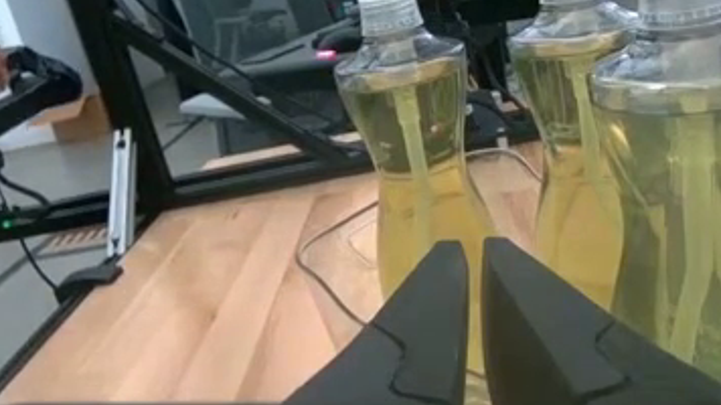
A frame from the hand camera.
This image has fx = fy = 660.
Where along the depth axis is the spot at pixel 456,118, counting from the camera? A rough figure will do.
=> ~29 cm
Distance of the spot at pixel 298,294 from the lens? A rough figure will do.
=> ~54 cm
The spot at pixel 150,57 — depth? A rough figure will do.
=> ~75 cm
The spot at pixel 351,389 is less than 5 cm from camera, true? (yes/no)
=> no
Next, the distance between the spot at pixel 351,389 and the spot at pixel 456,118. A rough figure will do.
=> ~24 cm
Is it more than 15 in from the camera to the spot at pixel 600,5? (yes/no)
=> no
